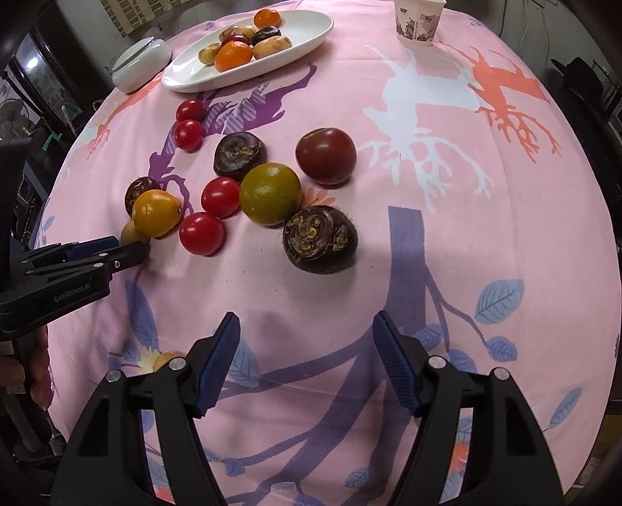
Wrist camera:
the dark purple fruit located at (320, 239) width (real) ... 4.2 cm
distance the white plate located at (195, 72) to the dark purple fruit located at (320, 239) ... 34.2 cm
farther item, the dark purple fruit located at (320, 239) vs the white plate ... The white plate
